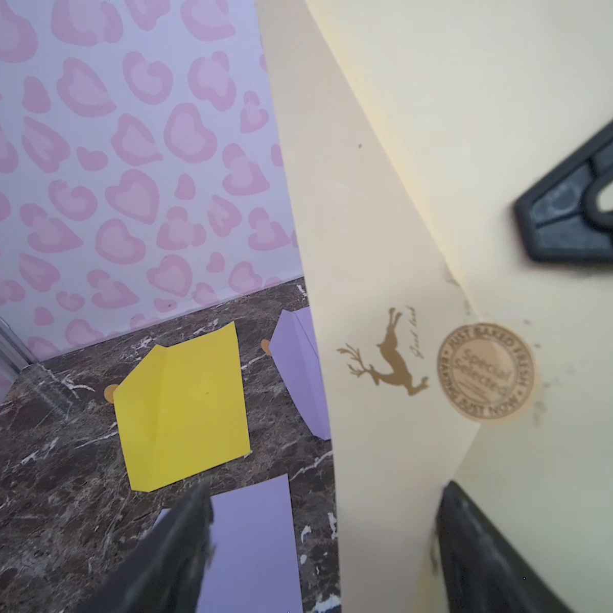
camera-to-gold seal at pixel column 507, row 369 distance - 8.1 cm.
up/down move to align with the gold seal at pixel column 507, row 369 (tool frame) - Up by 3.9 cm.
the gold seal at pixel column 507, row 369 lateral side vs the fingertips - Right.
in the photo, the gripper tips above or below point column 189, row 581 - Above.
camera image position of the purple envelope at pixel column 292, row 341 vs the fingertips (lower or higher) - Higher.
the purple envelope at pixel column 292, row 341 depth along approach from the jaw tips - 33.2 cm.
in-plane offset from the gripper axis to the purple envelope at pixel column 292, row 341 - Left by 3.8 cm and down by 16.3 cm.
